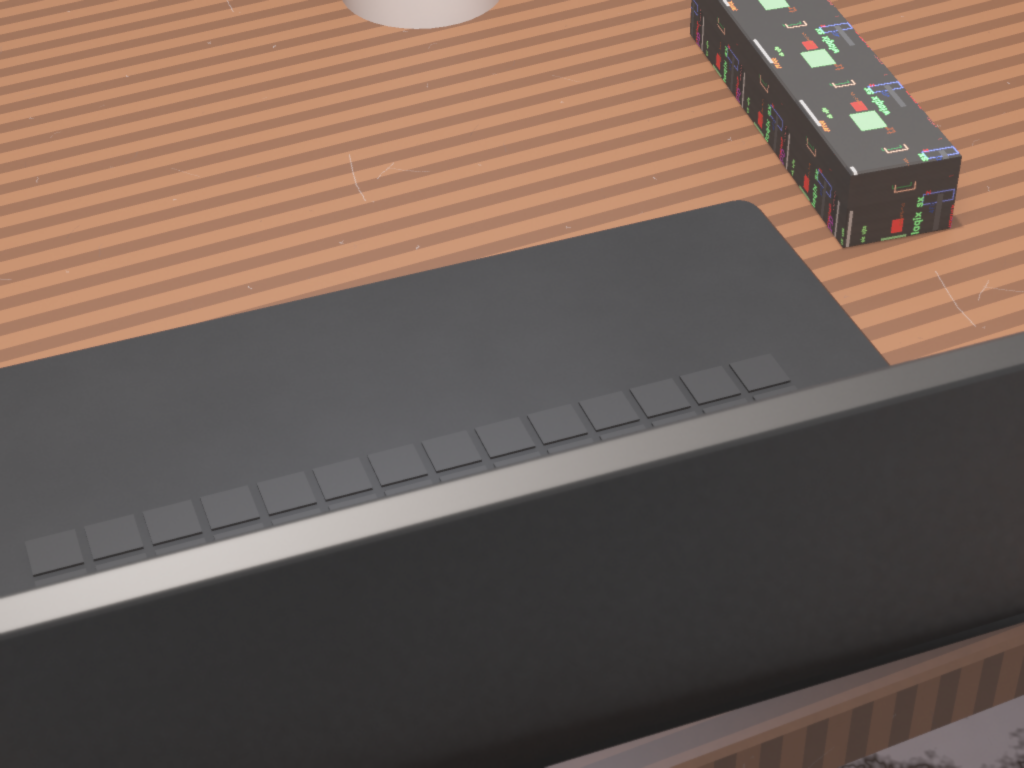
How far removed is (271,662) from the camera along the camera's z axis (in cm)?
38.9

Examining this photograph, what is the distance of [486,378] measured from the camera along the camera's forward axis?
2.206ft

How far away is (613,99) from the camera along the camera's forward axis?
32.97 inches

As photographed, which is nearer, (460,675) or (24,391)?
(460,675)

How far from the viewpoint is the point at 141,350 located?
2.256ft

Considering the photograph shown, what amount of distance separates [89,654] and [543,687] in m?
0.156

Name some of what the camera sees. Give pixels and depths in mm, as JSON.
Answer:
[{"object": "laptop", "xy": [506, 559], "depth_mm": 380}]

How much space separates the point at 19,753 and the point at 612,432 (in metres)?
0.298

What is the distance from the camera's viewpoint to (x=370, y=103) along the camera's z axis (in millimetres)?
838

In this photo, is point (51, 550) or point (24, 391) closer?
point (51, 550)

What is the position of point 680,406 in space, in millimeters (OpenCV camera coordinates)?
(58, 8, 658)

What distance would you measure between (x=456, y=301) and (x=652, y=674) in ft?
0.779

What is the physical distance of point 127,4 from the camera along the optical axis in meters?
0.911

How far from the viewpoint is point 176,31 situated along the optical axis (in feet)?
2.920

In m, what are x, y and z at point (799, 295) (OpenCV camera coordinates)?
(0.106, -0.033, 0.707)

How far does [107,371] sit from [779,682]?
10.50 inches

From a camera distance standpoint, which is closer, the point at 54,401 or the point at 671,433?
the point at 671,433

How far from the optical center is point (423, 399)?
2.179ft
